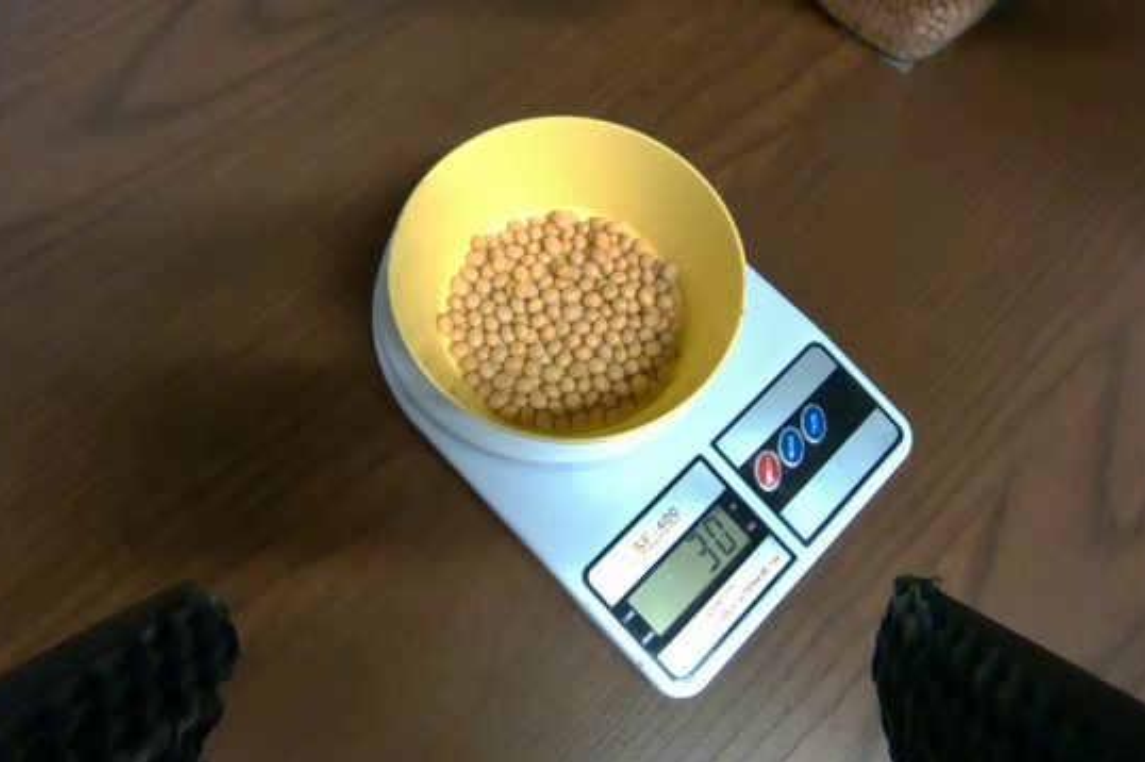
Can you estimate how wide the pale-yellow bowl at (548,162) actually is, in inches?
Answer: ~4.7 inches
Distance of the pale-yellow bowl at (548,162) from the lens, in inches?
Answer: ~10.3 inches
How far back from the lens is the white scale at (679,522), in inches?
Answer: ~10.6 inches
